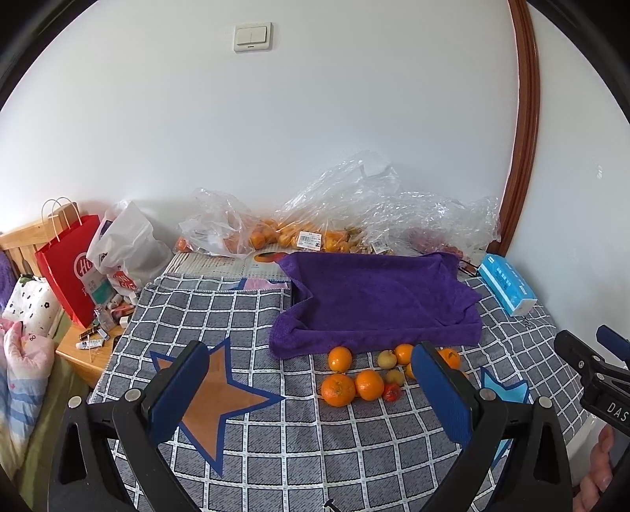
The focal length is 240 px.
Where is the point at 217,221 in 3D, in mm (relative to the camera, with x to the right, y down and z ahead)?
(-168, -95, 406)

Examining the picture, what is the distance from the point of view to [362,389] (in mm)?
261

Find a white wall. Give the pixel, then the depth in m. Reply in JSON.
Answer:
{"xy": [315, 117], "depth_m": 0.480}

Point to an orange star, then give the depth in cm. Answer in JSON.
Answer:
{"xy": [214, 398], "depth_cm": 25.6}

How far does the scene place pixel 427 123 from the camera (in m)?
0.48

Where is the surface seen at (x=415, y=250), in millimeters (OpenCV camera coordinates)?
(250, -56, 538)

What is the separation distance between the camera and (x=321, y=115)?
477 mm

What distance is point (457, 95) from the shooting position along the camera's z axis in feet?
1.38

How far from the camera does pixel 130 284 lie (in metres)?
0.52

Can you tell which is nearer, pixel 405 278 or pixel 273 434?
pixel 273 434

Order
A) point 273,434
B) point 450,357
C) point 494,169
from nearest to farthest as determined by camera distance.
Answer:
point 273,434, point 450,357, point 494,169

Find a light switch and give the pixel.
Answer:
[252,36]

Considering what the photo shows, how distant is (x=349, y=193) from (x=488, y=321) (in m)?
0.42

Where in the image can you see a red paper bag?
(71, 268)

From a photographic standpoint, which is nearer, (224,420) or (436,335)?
(224,420)

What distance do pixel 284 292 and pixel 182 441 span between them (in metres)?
0.30

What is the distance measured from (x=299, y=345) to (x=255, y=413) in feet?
0.36

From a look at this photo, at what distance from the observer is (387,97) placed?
446mm

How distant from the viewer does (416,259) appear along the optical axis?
0.49 meters

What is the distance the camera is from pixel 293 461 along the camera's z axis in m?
0.20

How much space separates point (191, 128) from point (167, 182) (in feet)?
0.53
